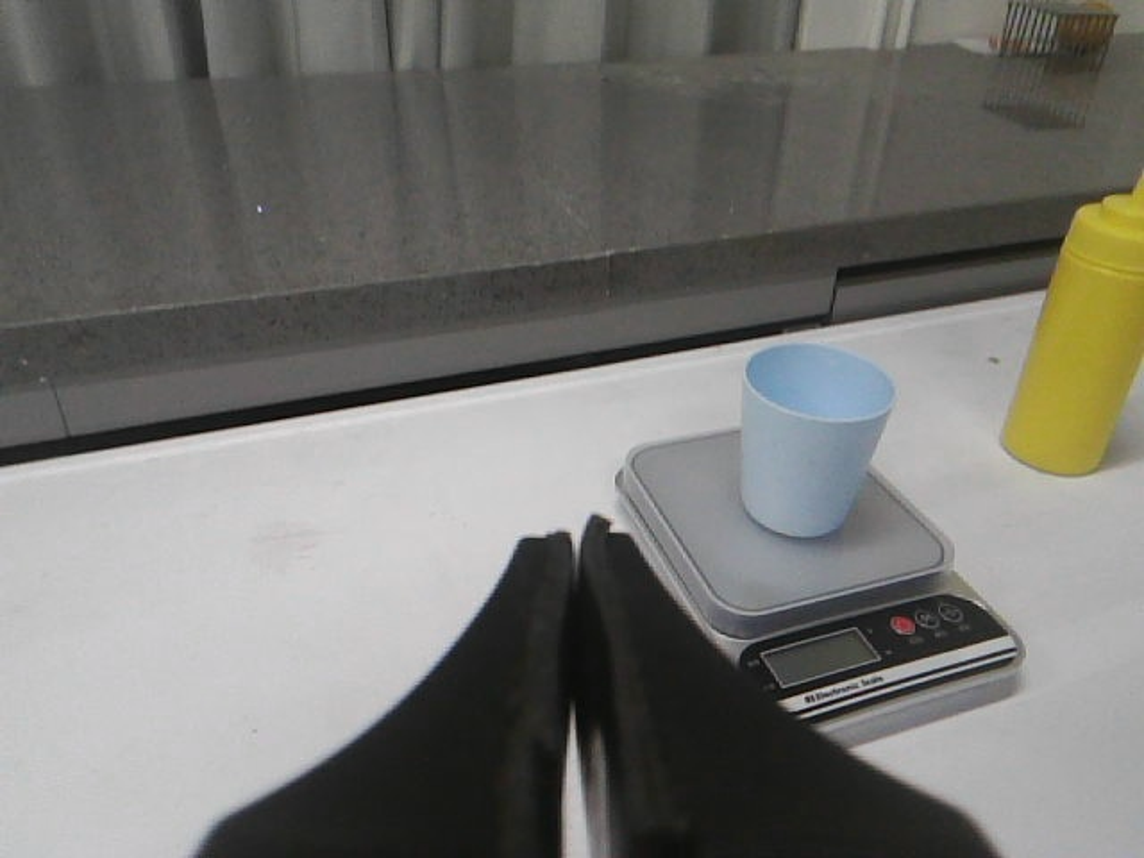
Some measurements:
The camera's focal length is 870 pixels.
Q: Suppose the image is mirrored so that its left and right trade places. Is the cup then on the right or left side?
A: left
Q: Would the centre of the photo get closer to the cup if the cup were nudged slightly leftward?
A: yes
